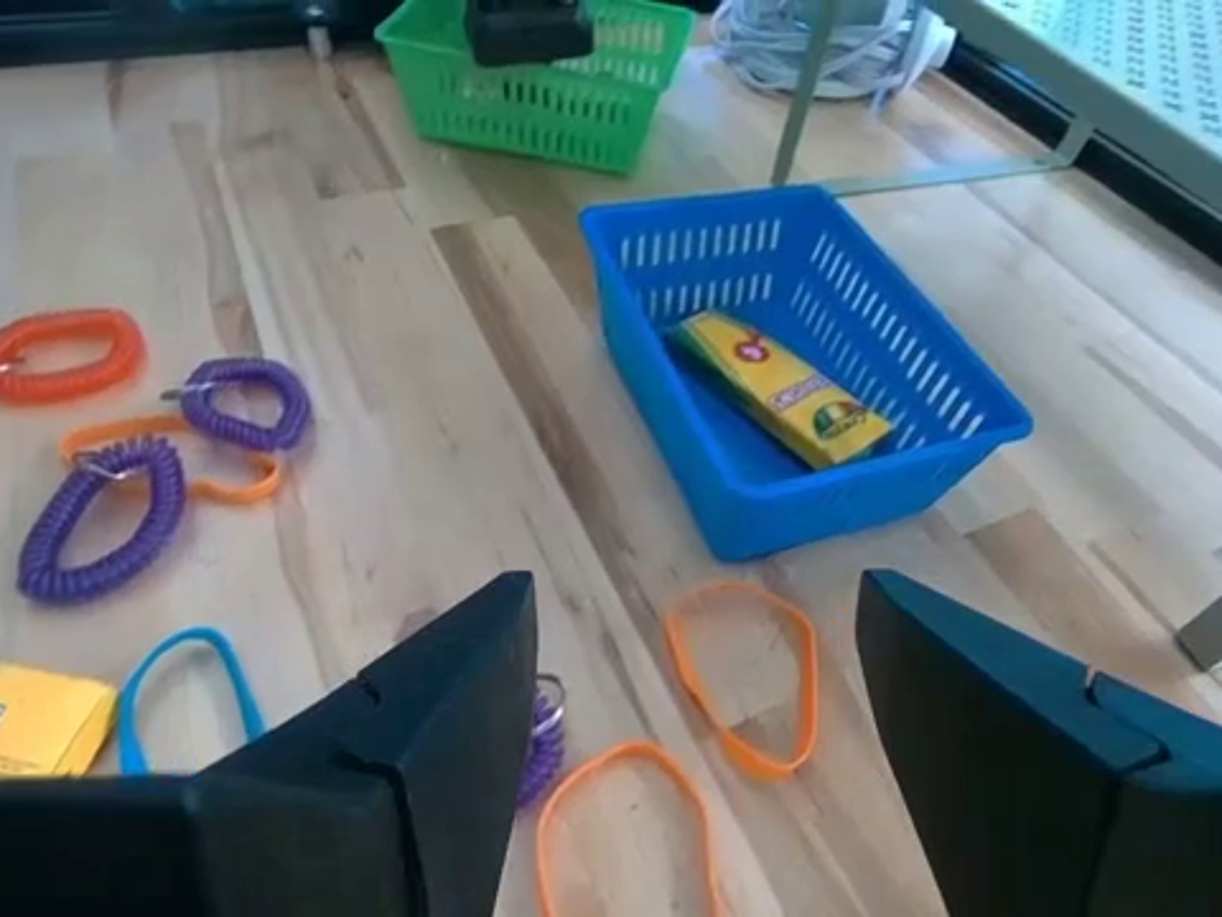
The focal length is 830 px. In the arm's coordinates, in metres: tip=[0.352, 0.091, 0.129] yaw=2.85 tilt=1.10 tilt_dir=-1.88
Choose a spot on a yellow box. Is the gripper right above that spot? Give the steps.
Yellow box: pixel (26, 717)
Spot straight below the gripper: (652, 899)
Offset right in the picture ≈ -0.167 m
Offset up in the picture ≈ 0.034 m
Picture right, in the arm's axes = (cos(yaw), sin(yaw)) = (cos(2.85), sin(2.85)) = (-0.958, 0.287)
Picture up, in the arm's axes = (-sin(yaw), cos(yaw)) = (-0.287, -0.958)
Move = offset right × picture right + offset up × picture up = -0.167 × (-0.958, 0.287) + 0.034 × (-0.287, -0.958) = (0.150, -0.081) m
Goal = tip + move = (0.352, 0.091) + (0.150, -0.081) = (0.502, 0.010) m
Distance to move = √(0.150² + (-0.081)²) = 0.170 m
Lined up (within 0.02 m)? 0.170 ≥ 0.02, so no
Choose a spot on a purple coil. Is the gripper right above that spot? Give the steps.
Purple coil: pixel (62, 587)
Spot straight below the gripper: (652, 899)
Offset right in the picture ≈ -0.180 m
Offset up in the picture ≈ 0.077 m
Picture right, in the arm's axes = (cos(yaw), sin(yaw)) = (cos(2.85), sin(2.85)) = (-0.958, 0.287)
Picture up, in the arm's axes = (-sin(yaw), cos(yaw)) = (-0.287, -0.958)
Move = offset right × picture right + offset up × picture up = -0.180 × (-0.958, 0.287) + 0.077 × (-0.287, -0.958) = (0.150, -0.125) m
Goal = tip + move = (0.352, 0.091) + (0.150, -0.125) = (0.502, -0.034) m
Distance to move = √(0.150² + (-0.125)²) = 0.195 m
Lined up (within 0.02 m)? 0.195 ≥ 0.02, so no
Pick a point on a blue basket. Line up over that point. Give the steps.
Blue basket: pixel (762, 255)
Spot straight below the gripper: (652, 899)
Offset right in the picture ≈ 0.049 m
Offset up in the picture ≈ 0.255 m
Picture right, in the arm's axes = (cos(yaw), sin(yaw)) = (cos(2.85), sin(2.85)) = (-0.958, 0.287)
Picture up, in the arm's axes = (-sin(yaw), cos(yaw)) = (-0.287, -0.958)
Move = offset right × picture right + offset up × picture up = 0.049 × (-0.958, 0.287) + 0.255 × (-0.287, -0.958) = (-0.120, -0.230) m
Goal = tip + move = (0.352, 0.091) + (-0.120, -0.230) = (0.232, -0.139) m
Distance to move = √((-0.120)² + (-0.230)²) = 0.259 m
Lined up before the move (within 0.02 m)? 0.259 ≥ 0.02, so no
